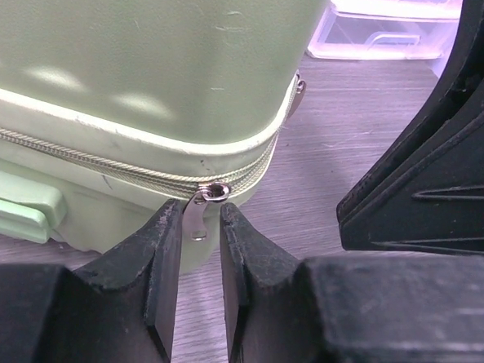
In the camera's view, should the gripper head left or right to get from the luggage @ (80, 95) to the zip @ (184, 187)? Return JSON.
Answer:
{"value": "right"}
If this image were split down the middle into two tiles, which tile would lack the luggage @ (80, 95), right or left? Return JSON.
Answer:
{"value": "right"}
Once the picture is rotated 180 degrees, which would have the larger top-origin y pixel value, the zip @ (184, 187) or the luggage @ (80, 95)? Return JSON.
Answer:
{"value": "the luggage"}
